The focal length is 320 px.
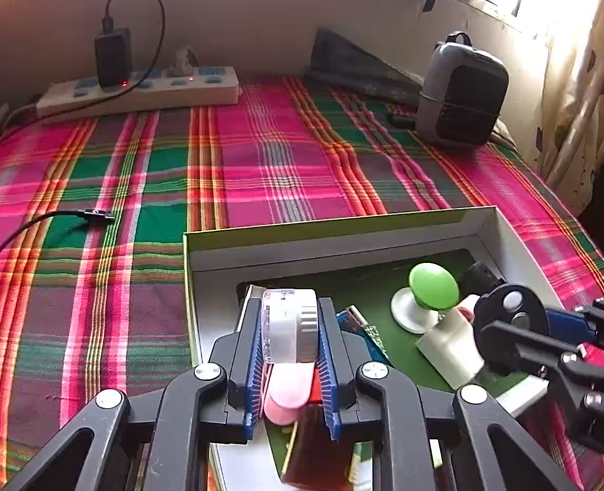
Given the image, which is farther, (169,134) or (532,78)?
(532,78)

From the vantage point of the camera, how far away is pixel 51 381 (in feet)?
0.418

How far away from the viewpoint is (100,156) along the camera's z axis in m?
0.256

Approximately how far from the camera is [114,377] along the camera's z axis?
0.462 ft

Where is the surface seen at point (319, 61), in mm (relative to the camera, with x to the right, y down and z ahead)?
(29, -278, 438)

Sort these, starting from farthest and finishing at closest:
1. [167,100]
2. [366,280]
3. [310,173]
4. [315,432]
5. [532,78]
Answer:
[532,78] > [167,100] > [310,173] > [366,280] > [315,432]

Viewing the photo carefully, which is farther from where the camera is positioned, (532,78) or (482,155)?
(532,78)

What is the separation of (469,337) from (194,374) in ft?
0.522

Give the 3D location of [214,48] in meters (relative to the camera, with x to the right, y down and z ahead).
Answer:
(-0.122, -0.279, 0.387)

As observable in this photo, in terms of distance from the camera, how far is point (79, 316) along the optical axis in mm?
158

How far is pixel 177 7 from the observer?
0.327m

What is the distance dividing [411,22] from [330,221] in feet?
1.447

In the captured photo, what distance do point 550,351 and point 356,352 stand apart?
0.097m

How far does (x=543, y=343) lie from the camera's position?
11.1 centimetres

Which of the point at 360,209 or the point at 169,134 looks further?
the point at 169,134

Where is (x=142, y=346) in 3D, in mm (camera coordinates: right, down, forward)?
(-86, 57, 156)

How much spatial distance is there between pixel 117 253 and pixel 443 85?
0.364m

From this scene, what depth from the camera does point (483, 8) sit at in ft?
1.348

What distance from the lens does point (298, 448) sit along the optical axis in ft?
0.376

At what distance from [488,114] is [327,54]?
24.9 cm

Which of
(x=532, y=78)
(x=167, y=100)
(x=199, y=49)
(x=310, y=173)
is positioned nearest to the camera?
(x=310, y=173)

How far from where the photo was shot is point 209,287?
0.619 ft
